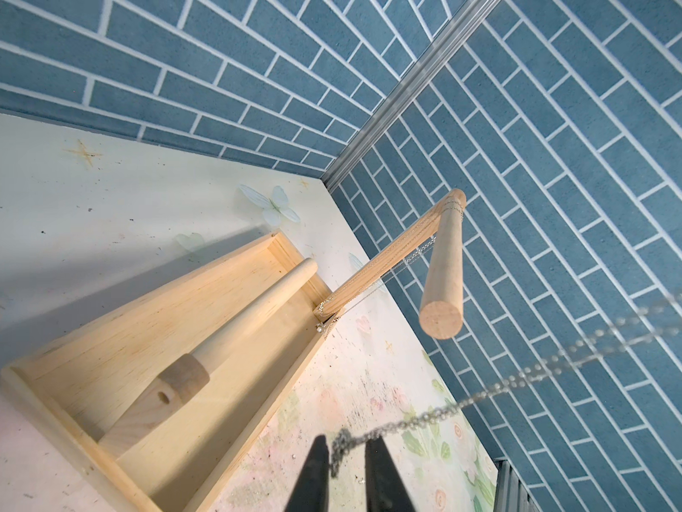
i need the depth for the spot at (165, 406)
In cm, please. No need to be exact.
Around 13 cm.
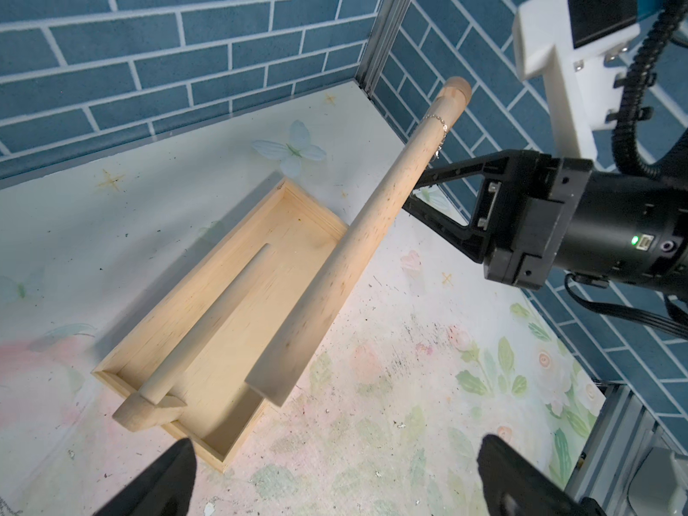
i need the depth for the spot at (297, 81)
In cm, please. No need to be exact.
Around 52 cm.
